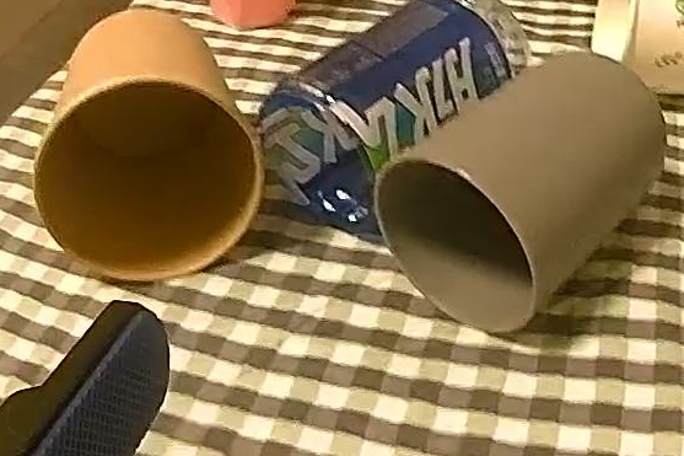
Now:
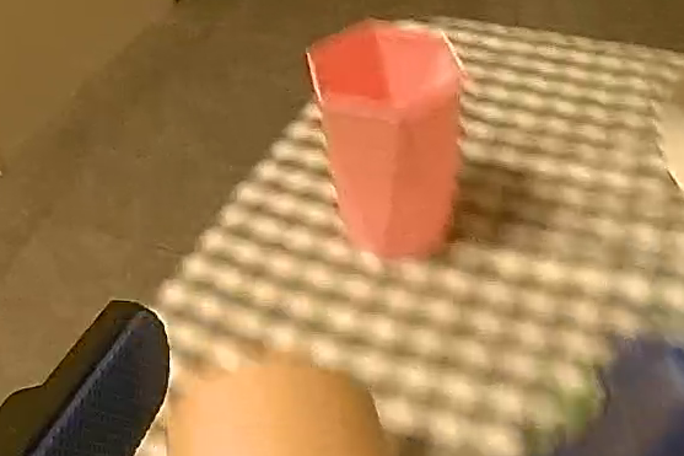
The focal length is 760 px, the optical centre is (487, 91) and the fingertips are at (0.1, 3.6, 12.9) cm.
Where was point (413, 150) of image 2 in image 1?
out of view
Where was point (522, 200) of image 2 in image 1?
out of view
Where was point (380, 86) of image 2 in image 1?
out of view
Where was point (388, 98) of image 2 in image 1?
out of view
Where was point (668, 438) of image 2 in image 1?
[423, 43]
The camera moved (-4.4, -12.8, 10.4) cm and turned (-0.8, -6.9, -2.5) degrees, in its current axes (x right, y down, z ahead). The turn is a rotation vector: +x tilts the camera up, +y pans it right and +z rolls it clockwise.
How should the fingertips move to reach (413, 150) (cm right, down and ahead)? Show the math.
Same point in image 1: out of view, so can't triangulate
Depth ≈ 30.8 cm
Right of the camera = (x - centre x) · depth / focal length = (413 - 487) · 30.8 / 760 = -3.0 cm
Down from the camera = (y - centre y) · depth / focal length = (150 - 91) · 30.8 / 760 = 2.4 cm
Offset = (right, down, depth) - fingertips = (-3.0, 2.4, 30.8) - (0.1, 3.6, 12.9) = (-3.1, -1.2, 17.9) cm
Would the fingertips close on that exact spot? no
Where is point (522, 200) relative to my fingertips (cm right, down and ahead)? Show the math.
Same point in image 1: out of view, so can't triangulate
Depth ≈ 38.3 cm
Right of the camera = (x - centre x) · depth / focal length = (522 - 487) · 38.3 / 760 = 1.8 cm
Down from the camera = (y - centre y) · depth / focal length = (200 - 91) · 38.3 / 760 = 5.5 cm
Offset = (right, down, depth) - fingertips = (1.8, 5.5, 38.3) - (0.1, 3.6, 12.9) = (1.7, 1.9, 25.4) cm
Would the fingertips close on that exact spot? no
